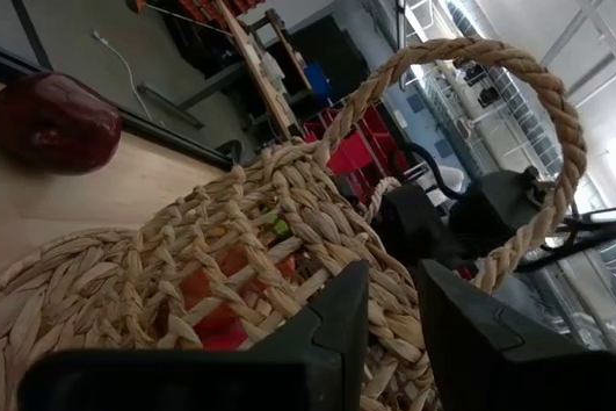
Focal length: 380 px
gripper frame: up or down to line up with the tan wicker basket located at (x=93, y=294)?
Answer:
down
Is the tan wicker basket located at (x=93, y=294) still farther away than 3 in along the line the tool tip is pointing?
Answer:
yes
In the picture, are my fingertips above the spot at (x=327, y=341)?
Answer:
yes
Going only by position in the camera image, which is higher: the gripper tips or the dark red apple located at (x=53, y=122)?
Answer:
the dark red apple located at (x=53, y=122)
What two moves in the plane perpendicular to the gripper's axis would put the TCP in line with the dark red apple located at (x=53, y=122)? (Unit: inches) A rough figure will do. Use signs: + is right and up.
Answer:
[-9, 1]
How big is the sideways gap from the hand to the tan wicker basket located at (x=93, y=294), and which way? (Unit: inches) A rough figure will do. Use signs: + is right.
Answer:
-8
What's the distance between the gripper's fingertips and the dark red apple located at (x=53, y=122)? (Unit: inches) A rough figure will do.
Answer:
11
